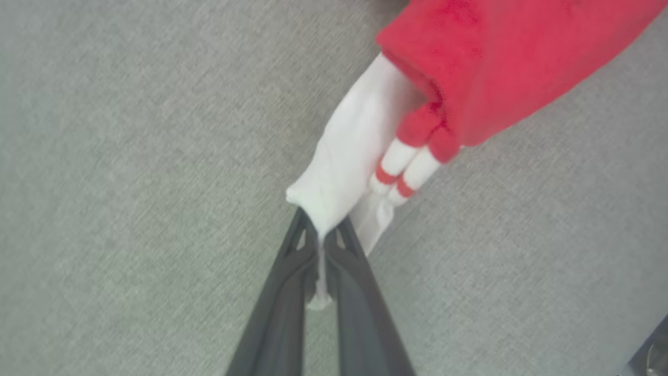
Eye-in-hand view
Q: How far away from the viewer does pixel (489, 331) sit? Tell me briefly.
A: Around 16.0 cm.
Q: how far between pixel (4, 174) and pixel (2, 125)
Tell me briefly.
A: Around 3.1 cm.
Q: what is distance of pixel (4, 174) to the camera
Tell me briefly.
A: The depth is 17.3 cm.
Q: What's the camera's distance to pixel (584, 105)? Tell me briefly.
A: 16.0 cm.
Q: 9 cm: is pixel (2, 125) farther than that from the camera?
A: Yes.
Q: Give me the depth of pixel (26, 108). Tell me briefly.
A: The depth is 17.5 cm.
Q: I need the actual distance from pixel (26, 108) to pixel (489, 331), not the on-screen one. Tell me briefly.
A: 29.7 cm
